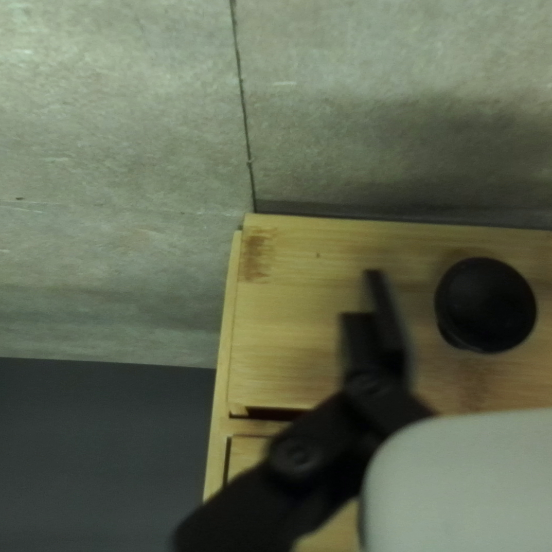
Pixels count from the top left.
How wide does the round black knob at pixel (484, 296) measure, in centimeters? Around 3.3 cm
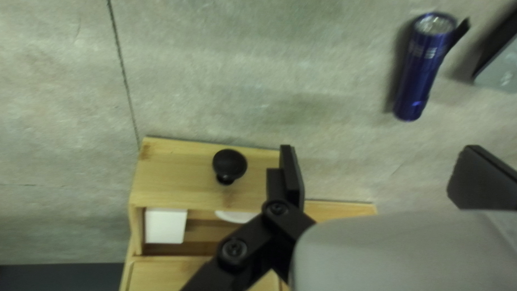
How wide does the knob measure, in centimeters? Around 3.0 cm
